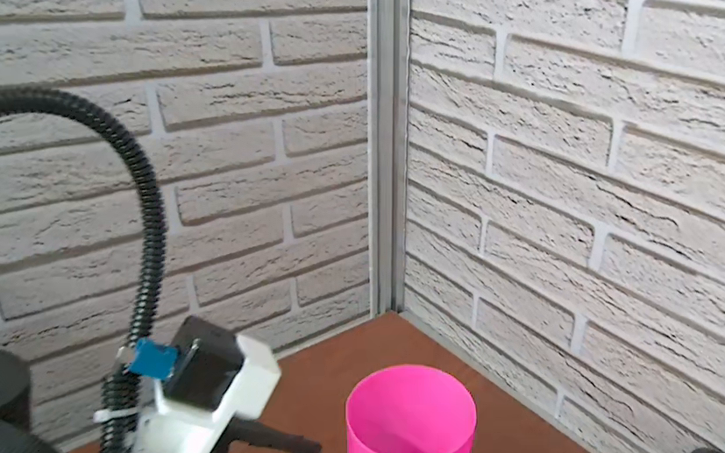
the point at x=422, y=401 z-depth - 0.422m.
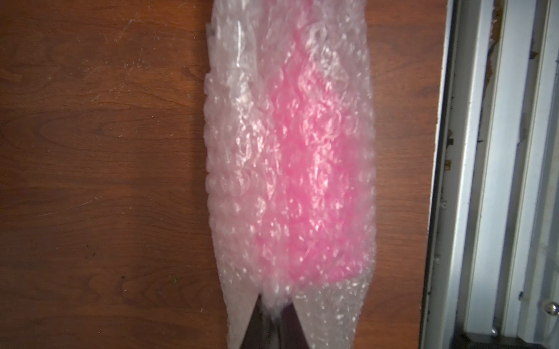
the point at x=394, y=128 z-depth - 0.156m.
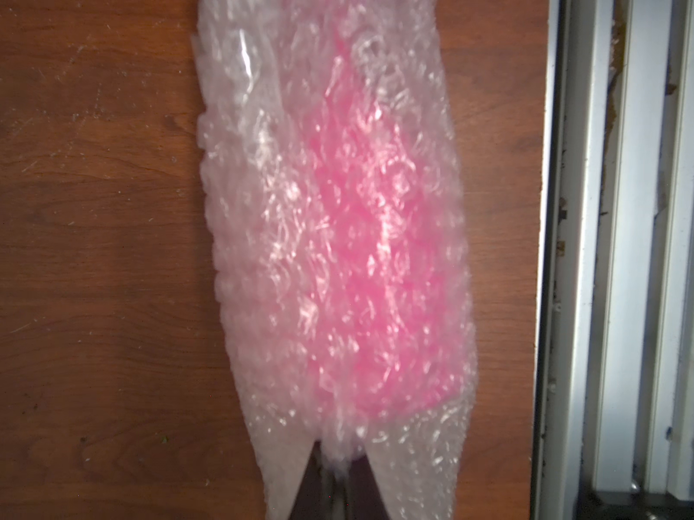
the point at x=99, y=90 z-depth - 0.156m.
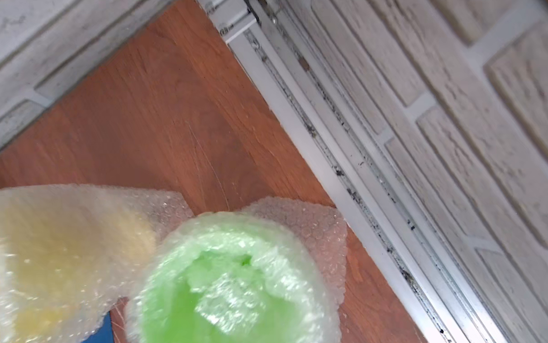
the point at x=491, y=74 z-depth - 0.167m.
